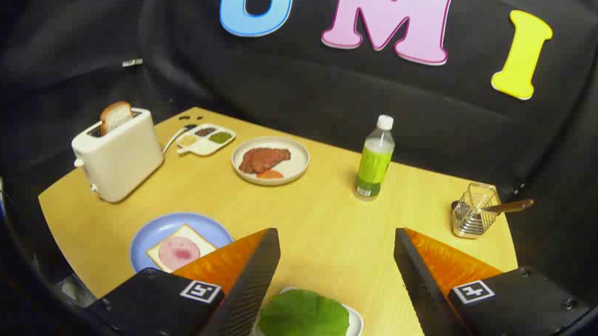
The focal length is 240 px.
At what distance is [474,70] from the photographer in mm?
472

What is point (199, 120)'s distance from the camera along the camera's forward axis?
848 millimetres

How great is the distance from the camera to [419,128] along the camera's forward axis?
2.145ft

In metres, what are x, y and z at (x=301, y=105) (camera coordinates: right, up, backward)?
(0.003, 0.233, -0.765)

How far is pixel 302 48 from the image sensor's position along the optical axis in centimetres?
63.6

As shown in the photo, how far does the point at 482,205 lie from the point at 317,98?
1.935 ft

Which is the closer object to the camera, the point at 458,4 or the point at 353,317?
the point at 353,317

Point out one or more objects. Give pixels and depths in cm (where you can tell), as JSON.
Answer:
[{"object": "blue plate", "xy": [149, 236]}, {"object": "small white tray", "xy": [353, 330]}, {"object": "white toaster", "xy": [118, 156]}, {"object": "utensil", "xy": [475, 209], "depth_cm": 38.5}, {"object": "divided condiment dish", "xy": [205, 140], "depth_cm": 70.8}, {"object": "white cap", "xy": [385, 123], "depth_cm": 42.6}]

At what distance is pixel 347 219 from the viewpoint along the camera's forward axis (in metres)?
0.49

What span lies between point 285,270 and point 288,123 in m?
0.59

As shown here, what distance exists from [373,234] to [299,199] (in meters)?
0.18

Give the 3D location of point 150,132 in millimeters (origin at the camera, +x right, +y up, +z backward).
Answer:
(-378, 84, -517)

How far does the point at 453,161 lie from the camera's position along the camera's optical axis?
2.219 ft

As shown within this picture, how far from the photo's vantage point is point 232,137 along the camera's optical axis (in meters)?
0.73

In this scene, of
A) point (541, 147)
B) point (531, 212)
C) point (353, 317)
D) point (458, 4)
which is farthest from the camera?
point (531, 212)

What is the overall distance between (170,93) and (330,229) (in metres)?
1.02

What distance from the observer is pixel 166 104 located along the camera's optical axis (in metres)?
1.04

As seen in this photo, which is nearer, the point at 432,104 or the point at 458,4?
the point at 458,4
